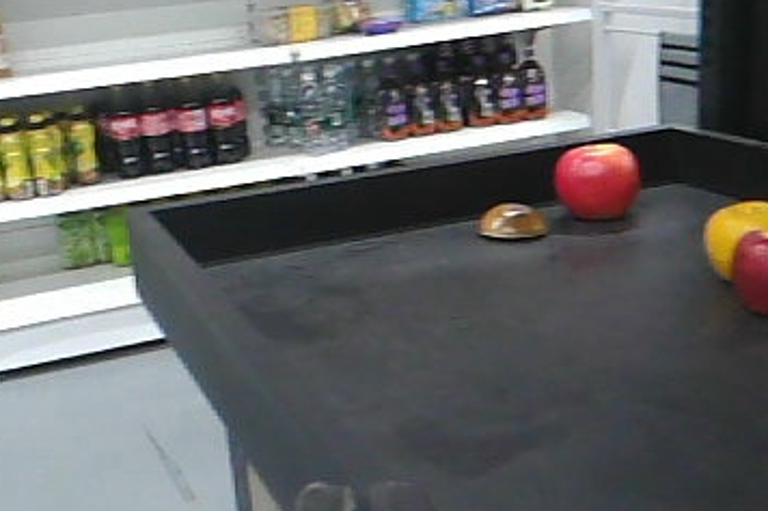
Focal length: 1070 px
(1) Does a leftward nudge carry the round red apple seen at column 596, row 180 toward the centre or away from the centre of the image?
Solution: toward the centre
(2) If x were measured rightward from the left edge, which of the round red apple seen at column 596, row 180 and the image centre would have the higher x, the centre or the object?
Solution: the object
